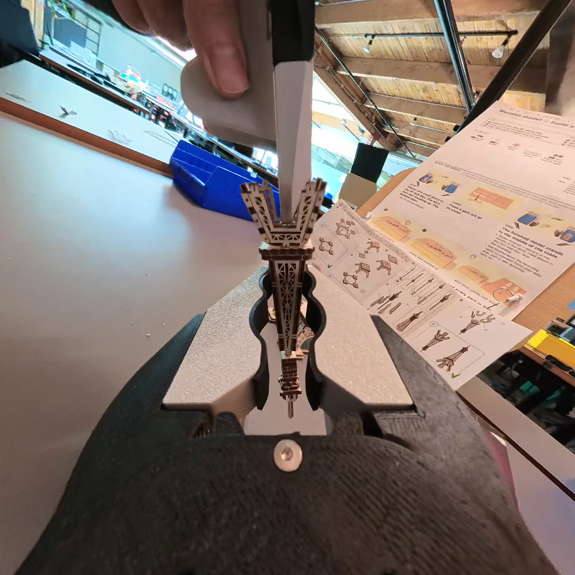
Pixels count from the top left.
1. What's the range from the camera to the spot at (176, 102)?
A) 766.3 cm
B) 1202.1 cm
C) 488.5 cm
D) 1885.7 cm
C) 488.5 cm
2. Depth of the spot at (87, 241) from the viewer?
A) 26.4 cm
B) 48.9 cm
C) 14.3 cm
A) 26.4 cm
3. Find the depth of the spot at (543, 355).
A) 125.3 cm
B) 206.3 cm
A) 125.3 cm
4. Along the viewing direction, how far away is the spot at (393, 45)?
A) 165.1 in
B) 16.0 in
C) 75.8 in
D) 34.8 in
A) 165.1 in
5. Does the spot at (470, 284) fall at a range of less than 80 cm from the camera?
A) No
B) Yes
B) Yes
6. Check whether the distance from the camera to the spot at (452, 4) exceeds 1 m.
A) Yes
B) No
A) Yes
